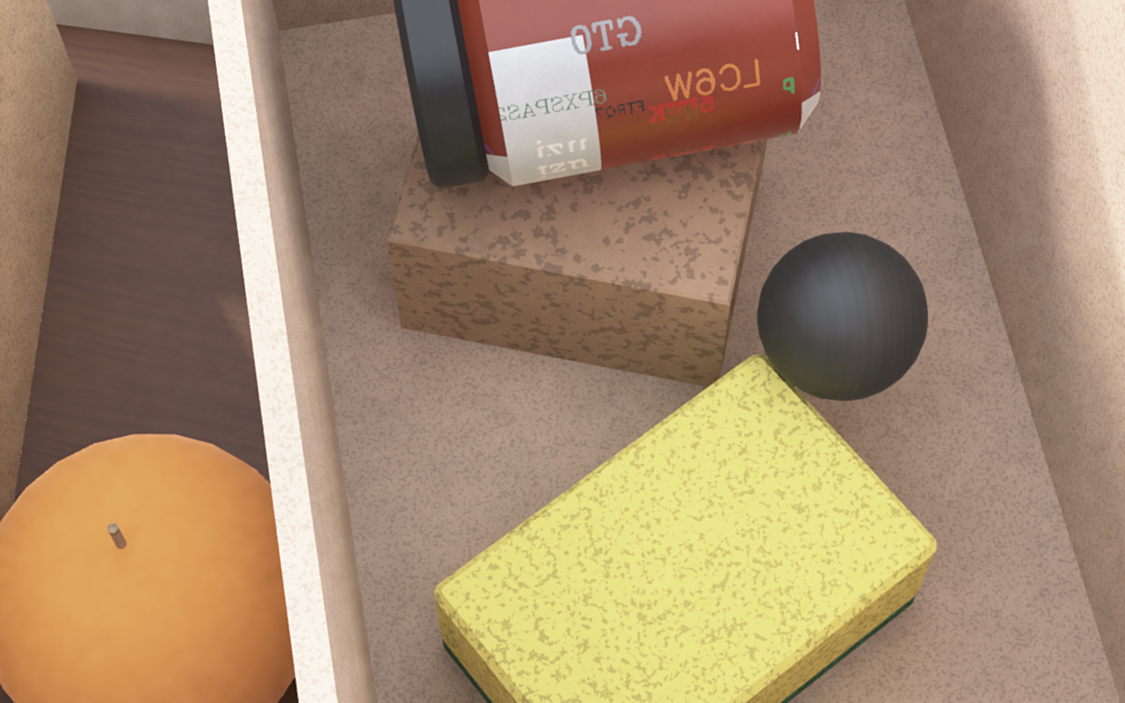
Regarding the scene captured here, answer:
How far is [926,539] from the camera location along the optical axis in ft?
1.682

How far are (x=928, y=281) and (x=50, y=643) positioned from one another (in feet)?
0.857

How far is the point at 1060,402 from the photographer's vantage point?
0.544 meters

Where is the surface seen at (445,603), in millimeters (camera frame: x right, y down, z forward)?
(-28, 61, 507)

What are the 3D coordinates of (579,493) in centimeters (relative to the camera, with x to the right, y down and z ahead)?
(0.4, 3.5, 51.8)

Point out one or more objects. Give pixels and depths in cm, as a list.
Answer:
- ball [842,316]: 50.9 cm

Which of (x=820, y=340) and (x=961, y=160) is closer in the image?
(x=820, y=340)

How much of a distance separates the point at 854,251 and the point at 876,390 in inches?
1.41

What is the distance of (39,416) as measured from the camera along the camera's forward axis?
576 millimetres

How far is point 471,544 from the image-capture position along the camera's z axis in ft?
1.822

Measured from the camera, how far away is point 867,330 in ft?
1.670

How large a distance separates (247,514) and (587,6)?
144 mm

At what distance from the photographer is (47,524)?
48.6cm

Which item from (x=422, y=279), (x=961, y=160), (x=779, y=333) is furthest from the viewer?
(x=961, y=160)

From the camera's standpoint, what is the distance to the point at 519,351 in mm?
580

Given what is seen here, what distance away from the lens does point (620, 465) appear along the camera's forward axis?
0.522 meters

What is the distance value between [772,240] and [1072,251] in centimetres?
10.4

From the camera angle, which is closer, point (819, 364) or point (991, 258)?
point (819, 364)
